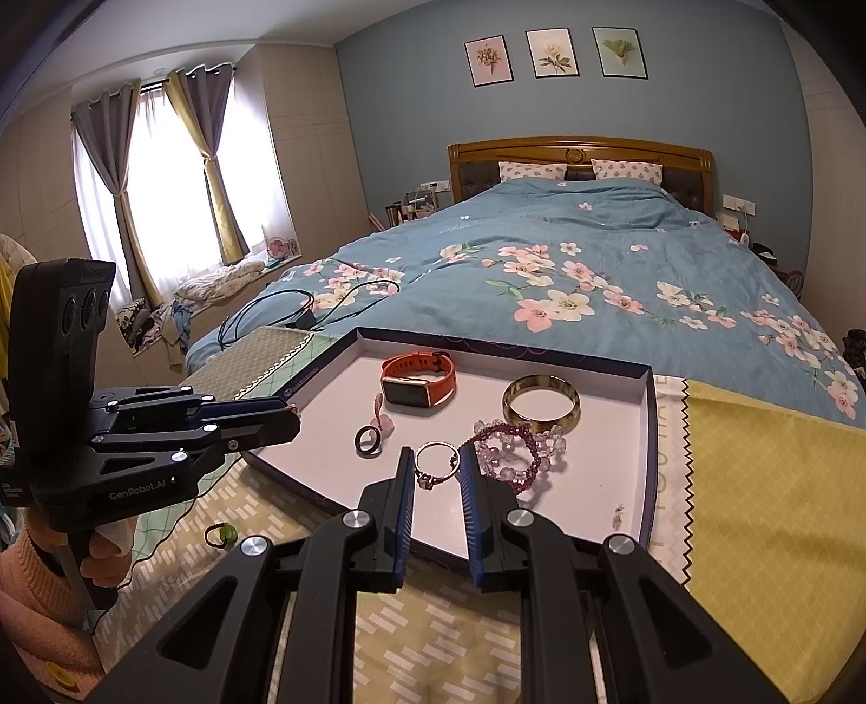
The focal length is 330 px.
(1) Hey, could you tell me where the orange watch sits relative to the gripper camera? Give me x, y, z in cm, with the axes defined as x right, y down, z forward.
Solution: (-2.7, 1.2, 27.1)
